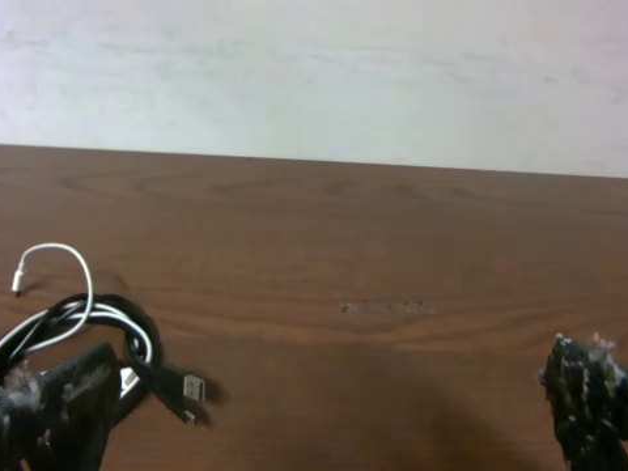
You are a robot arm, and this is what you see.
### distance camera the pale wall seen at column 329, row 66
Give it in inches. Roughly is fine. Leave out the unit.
21

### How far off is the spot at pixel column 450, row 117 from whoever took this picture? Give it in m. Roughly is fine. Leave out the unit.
0.56

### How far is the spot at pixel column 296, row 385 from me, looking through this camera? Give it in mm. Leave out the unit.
288

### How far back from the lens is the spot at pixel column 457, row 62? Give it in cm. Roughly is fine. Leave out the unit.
53

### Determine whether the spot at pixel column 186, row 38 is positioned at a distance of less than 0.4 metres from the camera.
No

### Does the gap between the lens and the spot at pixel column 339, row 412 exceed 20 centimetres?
Yes

